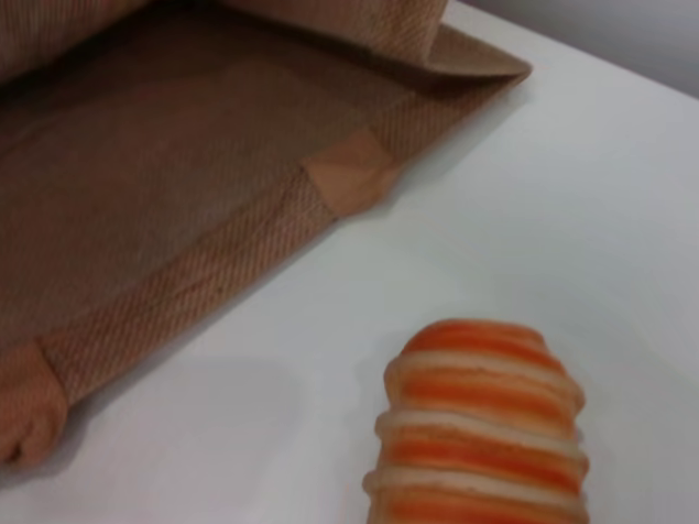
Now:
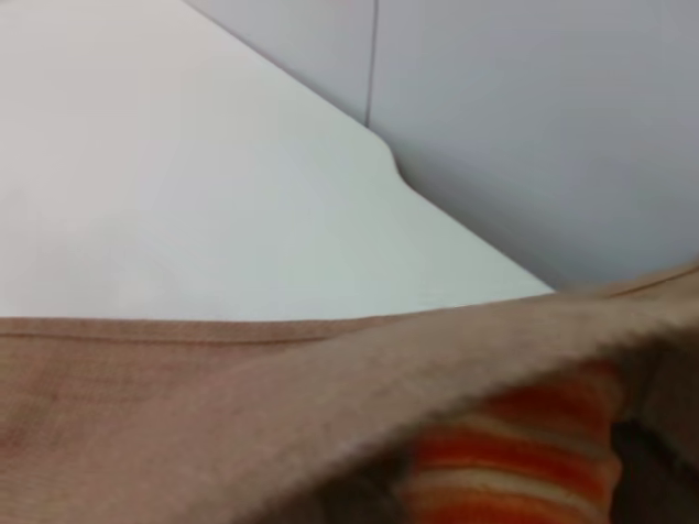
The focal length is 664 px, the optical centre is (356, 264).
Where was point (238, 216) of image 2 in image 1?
out of view
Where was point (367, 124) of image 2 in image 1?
out of view
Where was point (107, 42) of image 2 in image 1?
out of view
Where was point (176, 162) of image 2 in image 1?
out of view
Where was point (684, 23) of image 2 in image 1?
out of view
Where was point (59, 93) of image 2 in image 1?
out of view
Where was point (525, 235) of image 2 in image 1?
out of view
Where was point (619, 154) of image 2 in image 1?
out of view
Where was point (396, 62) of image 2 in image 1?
out of view
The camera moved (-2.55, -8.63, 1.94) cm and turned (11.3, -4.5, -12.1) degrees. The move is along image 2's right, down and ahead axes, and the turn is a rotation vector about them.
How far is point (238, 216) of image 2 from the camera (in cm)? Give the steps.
In image 1: out of view, so can't triangulate
Depth ≈ 44.6 cm
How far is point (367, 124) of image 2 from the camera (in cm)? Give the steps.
In image 1: out of view, so can't triangulate
Depth ≈ 53.6 cm
